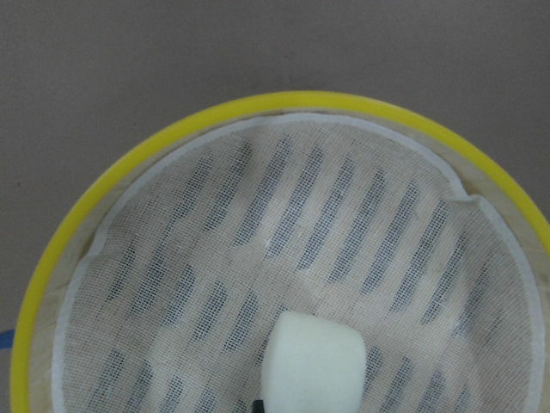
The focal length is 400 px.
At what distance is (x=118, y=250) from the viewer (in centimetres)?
18.0

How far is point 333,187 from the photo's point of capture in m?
0.185

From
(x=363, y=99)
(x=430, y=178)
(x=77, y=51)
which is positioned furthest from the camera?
(x=77, y=51)

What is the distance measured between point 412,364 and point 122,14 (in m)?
0.226

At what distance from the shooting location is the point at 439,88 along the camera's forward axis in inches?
8.18

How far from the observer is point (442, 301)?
7.33 inches

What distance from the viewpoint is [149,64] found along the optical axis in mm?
207

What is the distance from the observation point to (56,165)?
20.8cm

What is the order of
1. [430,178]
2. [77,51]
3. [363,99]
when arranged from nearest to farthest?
[363,99] < [430,178] < [77,51]

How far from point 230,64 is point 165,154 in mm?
78

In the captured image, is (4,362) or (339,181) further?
(4,362)

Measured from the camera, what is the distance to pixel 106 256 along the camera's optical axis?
0.177 metres

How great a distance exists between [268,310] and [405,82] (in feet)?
0.443

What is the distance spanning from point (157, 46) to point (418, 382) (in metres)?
0.210

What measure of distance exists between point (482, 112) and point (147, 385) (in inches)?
8.45

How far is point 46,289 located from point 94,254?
2.5cm

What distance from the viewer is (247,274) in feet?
0.609

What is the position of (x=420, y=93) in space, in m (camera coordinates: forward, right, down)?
(0.208, 0.075, -0.060)

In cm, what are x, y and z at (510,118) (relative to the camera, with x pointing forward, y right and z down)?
(20.8, 12.3, -4.7)

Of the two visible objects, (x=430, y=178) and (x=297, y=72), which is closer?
(x=430, y=178)

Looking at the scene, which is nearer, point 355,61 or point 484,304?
point 484,304

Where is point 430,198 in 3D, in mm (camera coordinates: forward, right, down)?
(184, 71, -5)

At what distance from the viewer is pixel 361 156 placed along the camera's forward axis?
180mm
